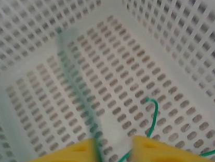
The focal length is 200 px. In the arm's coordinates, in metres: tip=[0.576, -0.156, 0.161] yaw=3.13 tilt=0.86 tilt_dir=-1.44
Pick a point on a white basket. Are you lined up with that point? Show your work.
White basket: pixel (180, 22)
Spot straight below the gripper: (136, 152)
Error right in the image ~ 0.053 m
Error up in the image ~ 0.110 m
Image right, in the arm's axes = (cos(yaw), sin(yaw)) = (cos(3.13), sin(3.13)) = (-1.000, 0.012)
Image up, in the arm's axes = (-sin(yaw), cos(yaw)) = (-0.012, -1.000)
Move = error right * image right + error up * image up = 0.053 * (-1.000, 0.012) + 0.110 * (-0.012, -1.000) = (-0.054, -0.109) m
New position = tip + move = (0.576, -0.156) + (-0.054, -0.109) = (0.522, -0.265) m
Length of the move = sqrt((-0.054)**2 + (-0.109)**2) = 0.122 m
Lined up (within 0.02 m)? 0.122 >= 0.02, so no
